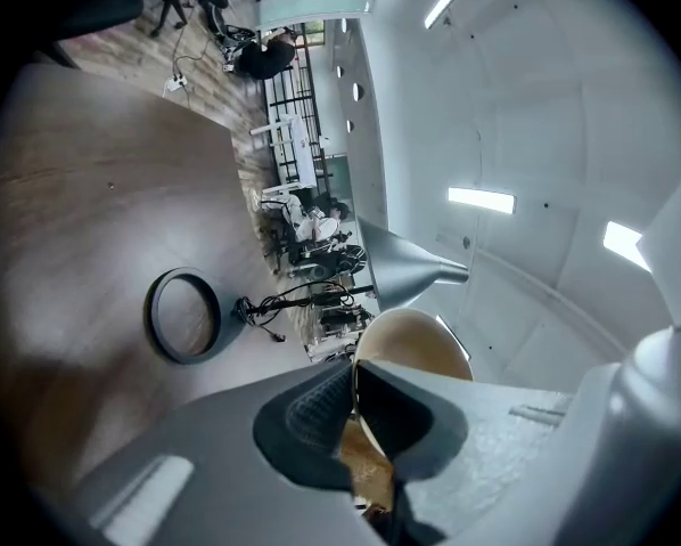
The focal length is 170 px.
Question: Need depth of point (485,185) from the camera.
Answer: Approximately 1.776 metres.

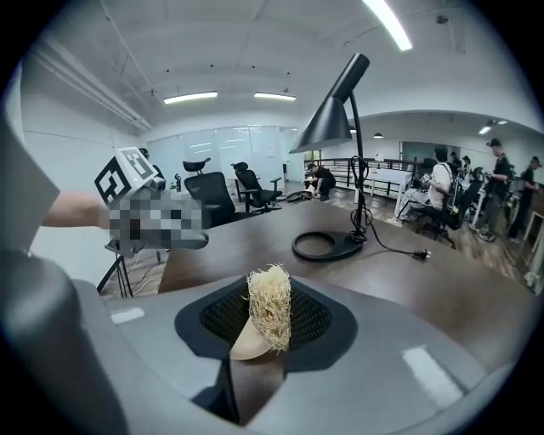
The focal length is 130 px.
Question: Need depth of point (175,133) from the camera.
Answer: Approximately 2.869 metres.

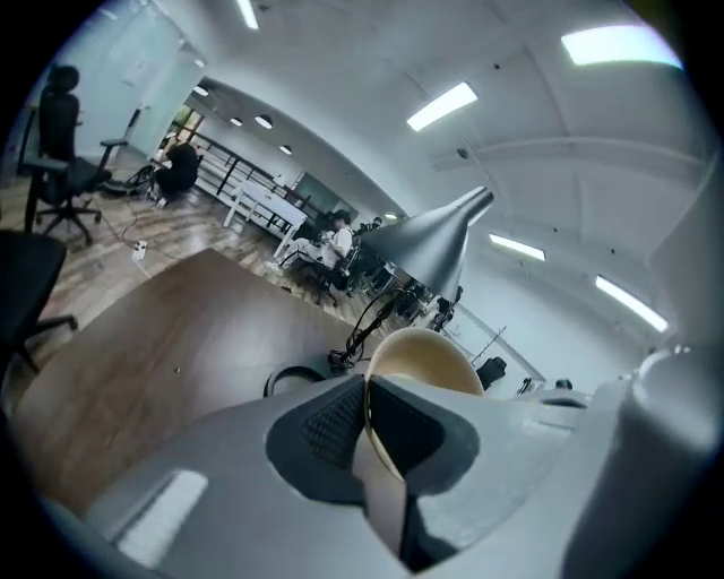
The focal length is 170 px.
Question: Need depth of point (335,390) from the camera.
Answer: Approximately 0.085 metres.

